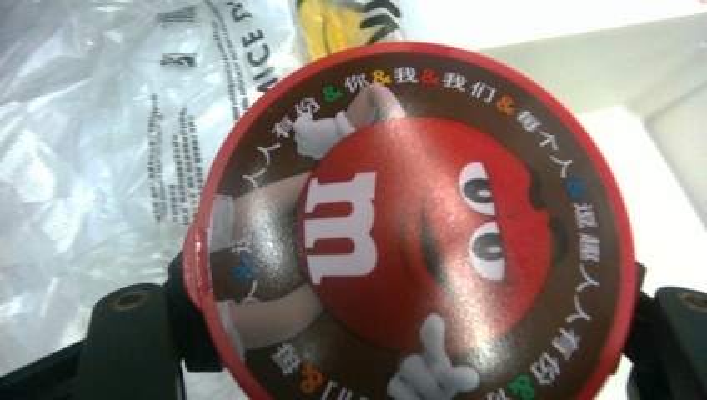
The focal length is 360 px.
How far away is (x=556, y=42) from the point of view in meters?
0.159

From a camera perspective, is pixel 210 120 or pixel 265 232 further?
pixel 210 120

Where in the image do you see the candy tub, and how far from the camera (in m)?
(409, 234), 0.066 m

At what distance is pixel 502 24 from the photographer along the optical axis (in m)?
0.262

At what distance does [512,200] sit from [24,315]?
196mm

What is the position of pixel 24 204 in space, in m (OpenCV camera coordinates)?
(-0.139, 0.002, 0.152)

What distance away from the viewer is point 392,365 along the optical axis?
0.062 m

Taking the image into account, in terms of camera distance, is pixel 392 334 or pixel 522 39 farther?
pixel 522 39

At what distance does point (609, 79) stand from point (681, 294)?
178 millimetres

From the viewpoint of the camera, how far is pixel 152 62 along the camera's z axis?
22.3 centimetres

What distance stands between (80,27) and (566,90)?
0.261 metres

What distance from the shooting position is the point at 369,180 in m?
0.069

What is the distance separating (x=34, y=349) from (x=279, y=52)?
0.193 metres

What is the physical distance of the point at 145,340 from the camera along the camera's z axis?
55 millimetres

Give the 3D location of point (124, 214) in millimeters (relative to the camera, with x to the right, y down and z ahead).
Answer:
(-123, 8, 194)

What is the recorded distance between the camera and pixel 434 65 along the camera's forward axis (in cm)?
7.3

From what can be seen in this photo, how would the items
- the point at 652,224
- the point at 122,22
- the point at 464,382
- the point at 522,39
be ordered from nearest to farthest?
the point at 464,382 < the point at 522,39 < the point at 122,22 < the point at 652,224

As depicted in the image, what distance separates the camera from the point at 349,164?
0.070 m
